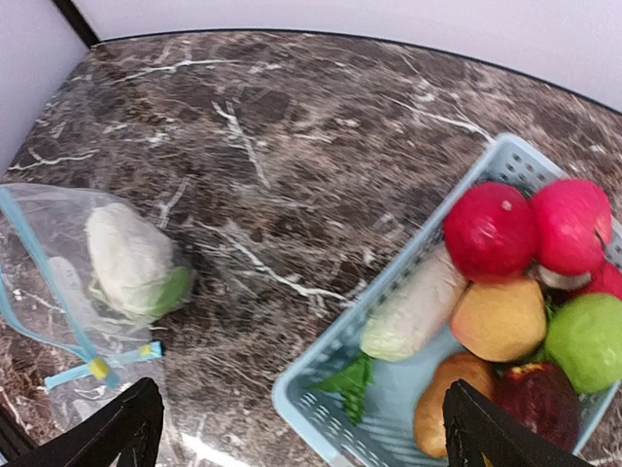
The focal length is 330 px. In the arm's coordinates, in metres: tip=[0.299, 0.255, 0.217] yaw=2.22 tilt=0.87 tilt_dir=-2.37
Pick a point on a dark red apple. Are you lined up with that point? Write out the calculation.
Dark red apple: pixel (536, 393)
Spot straight below the gripper: (333, 385)
Offset right in the image ≈ 0.136 m
Offset up in the image ≈ -0.019 m
Image right, in the arm's axes = (cos(yaw), sin(yaw)) = (cos(2.22), sin(2.22)) = (-0.605, 0.797)
Image up, in the arm's axes = (-sin(yaw), cos(yaw)) = (-0.797, -0.605)
Move = offset right · image right + offset up · image up = 0.136 · (-0.605, 0.797) + (-0.019) · (-0.797, -0.605) = (-0.067, 0.120) m
New position = tip + move = (0.299, 0.255) + (-0.067, 0.120) = (0.232, 0.375) m
Distance to move = √((-0.067)² + 0.120²) = 0.137 m
Lined up (within 0.02 m)? 0.137 ≥ 0.02, so no
